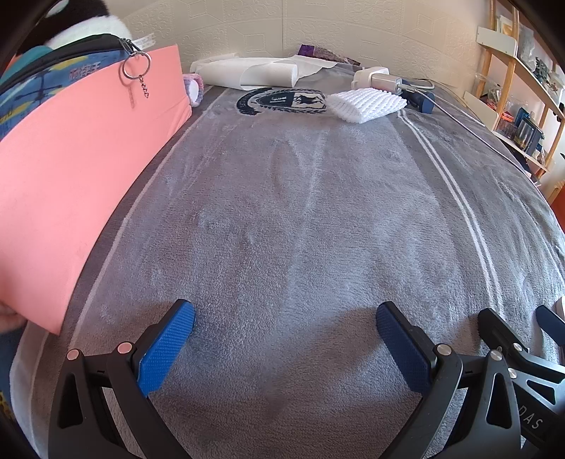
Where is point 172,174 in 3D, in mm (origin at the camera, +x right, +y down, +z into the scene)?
(-104, -61, 181)

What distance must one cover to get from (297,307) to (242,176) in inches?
4.48

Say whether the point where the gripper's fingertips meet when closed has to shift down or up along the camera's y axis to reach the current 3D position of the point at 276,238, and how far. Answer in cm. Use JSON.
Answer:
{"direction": "up", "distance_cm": 3.6}

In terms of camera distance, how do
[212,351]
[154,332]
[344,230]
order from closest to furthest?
1. [154,332]
2. [212,351]
3. [344,230]

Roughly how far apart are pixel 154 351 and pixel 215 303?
5.3 centimetres

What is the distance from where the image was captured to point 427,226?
0.446 feet

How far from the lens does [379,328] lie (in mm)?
97

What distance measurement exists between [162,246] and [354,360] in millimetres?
138

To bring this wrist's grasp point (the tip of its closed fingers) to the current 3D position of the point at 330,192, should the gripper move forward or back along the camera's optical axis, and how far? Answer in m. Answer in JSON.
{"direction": "forward", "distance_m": 0.026}

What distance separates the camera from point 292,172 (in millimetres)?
170

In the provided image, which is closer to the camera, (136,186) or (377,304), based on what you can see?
(377,304)

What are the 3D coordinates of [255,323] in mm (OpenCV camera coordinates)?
(-14, 43, 106)

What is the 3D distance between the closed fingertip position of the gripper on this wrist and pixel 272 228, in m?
0.043

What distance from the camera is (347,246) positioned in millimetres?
129

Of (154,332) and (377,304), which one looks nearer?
(154,332)

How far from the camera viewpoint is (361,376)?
3.40 inches

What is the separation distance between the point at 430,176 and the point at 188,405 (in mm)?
255

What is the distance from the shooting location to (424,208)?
145 millimetres

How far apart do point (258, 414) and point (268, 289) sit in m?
0.067

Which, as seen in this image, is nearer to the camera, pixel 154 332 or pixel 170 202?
pixel 154 332

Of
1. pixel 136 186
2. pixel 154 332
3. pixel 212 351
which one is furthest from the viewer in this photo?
pixel 136 186

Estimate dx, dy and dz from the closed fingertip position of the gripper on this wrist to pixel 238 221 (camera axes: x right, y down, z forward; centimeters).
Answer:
(-2.9, -4.7, 1.3)

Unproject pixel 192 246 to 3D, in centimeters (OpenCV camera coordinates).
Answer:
(-5.9, 0.4, 13.4)

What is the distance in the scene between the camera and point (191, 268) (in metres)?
0.125

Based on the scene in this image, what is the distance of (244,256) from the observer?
0.420 ft

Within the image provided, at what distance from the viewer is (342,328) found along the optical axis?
0.334 feet
